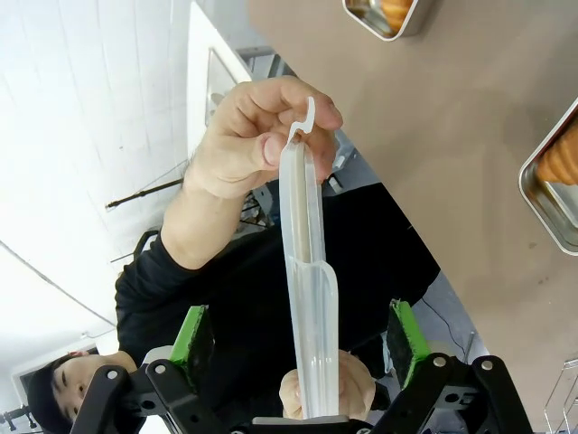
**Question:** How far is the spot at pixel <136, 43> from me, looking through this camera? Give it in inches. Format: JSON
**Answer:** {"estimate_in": 63.5}

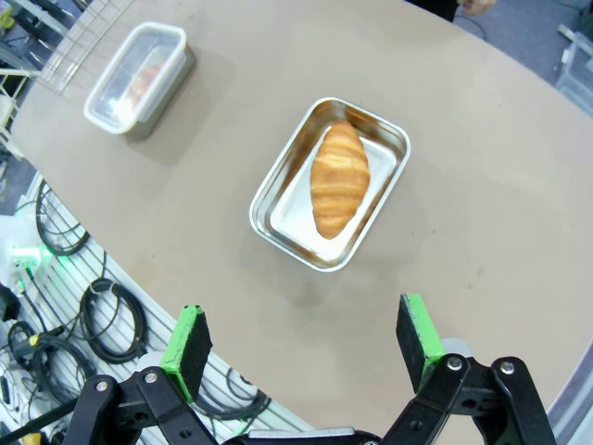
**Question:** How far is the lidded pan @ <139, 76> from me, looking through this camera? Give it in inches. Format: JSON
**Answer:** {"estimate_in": 18.4}

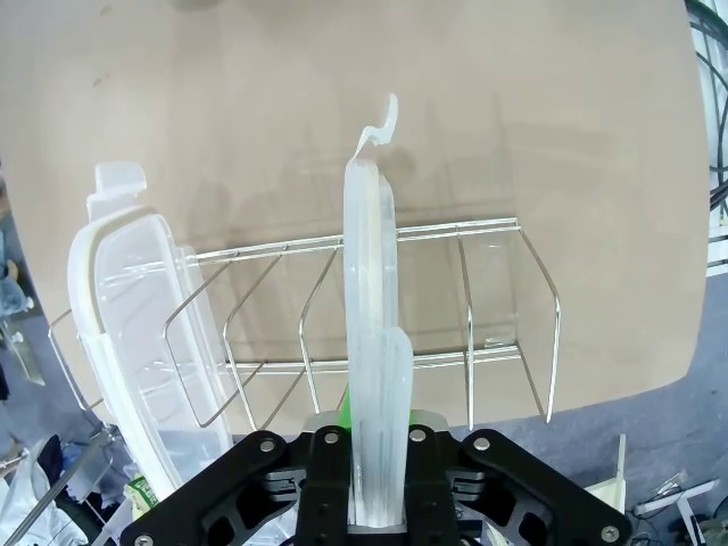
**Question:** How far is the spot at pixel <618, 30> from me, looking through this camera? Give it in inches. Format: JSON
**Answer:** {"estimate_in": 7.3}

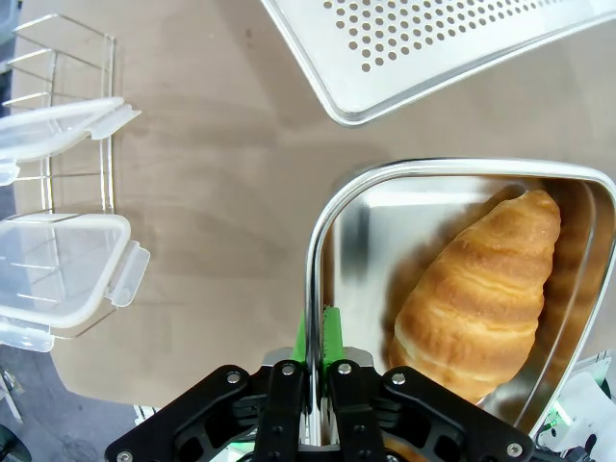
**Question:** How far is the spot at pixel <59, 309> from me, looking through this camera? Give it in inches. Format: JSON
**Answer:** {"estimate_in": 8.4}

